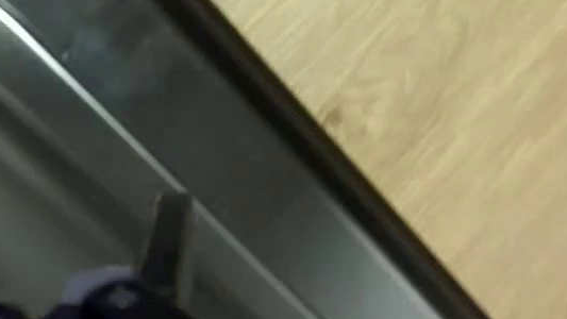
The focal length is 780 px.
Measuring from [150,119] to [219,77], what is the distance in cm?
3.7

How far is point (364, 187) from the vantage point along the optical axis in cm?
38.3

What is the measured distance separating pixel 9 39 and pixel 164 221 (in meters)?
0.200

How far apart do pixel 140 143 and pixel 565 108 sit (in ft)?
0.704

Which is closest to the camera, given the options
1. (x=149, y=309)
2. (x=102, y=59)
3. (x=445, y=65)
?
(x=149, y=309)

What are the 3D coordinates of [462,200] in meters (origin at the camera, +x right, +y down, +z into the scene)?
(0.088, 0.020, 0.394)

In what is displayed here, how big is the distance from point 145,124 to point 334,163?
9.4 centimetres

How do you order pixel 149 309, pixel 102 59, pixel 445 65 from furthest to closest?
pixel 445 65
pixel 102 59
pixel 149 309

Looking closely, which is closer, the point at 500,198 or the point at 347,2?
the point at 347,2

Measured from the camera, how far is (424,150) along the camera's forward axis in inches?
15.05

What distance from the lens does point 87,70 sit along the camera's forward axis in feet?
1.084

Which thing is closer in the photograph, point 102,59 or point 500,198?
point 102,59

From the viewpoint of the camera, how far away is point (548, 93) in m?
0.399

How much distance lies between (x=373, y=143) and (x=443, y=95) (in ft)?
0.137

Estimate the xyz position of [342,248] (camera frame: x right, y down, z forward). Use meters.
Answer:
(0.028, 0.043, 0.385)

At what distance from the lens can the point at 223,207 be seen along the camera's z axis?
36.1 centimetres

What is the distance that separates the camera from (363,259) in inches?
15.32

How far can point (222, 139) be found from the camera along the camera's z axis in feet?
1.171

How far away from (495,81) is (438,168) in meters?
0.051

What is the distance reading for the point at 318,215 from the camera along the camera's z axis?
0.378 m

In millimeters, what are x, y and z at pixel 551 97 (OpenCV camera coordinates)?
(133, -31, 399)

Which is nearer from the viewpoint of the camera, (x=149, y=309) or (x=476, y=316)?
(x=149, y=309)

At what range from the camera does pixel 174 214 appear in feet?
0.477
